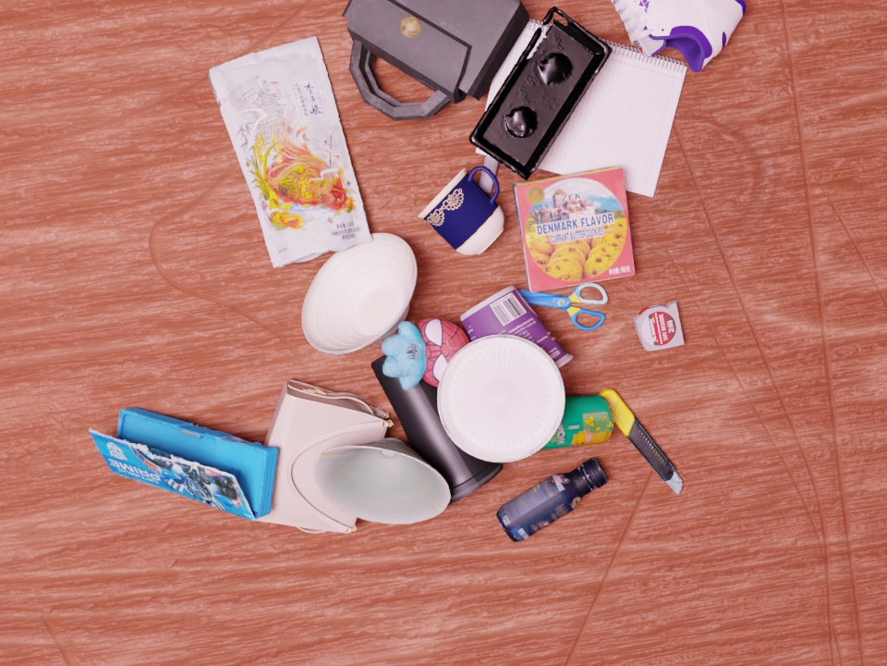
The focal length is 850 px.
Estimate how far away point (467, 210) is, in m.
1.044
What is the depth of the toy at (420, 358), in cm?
106.4
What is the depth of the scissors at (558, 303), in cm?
115.4
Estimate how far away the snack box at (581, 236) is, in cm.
111.7
